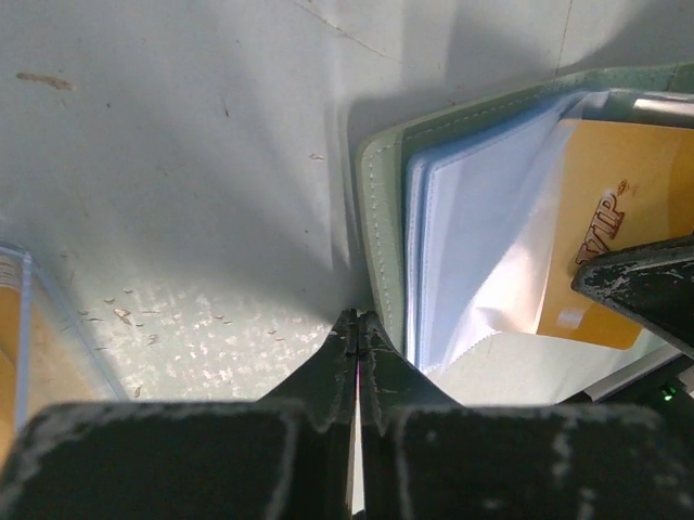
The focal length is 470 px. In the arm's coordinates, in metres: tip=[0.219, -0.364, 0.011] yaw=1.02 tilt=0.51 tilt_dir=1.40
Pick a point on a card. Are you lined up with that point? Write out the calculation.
Card: at (628, 211)
Spot straight below the gripper: (355, 314)
Offset right in the image ~ 0.085 m
Offset up in the image ~ 0.028 m
Image right, in the arm's axes = (cos(yaw), sin(yaw)) = (cos(1.02), sin(1.02)) = (0.523, 0.852)
Image up, in the arm's axes = (-sin(yaw), cos(yaw)) = (-0.852, 0.523)
Move = offset right * image right + offset up * image up = 0.085 * (0.523, 0.852) + 0.028 * (-0.852, 0.523) = (0.021, 0.087) m
Goal = tip + move = (0.219, -0.364) + (0.021, 0.087) = (0.240, -0.277) m
Length of the move = sqrt(0.021**2 + 0.087**2) = 0.089 m
Lined up (within 0.02 m)? 0.089 >= 0.02, so no
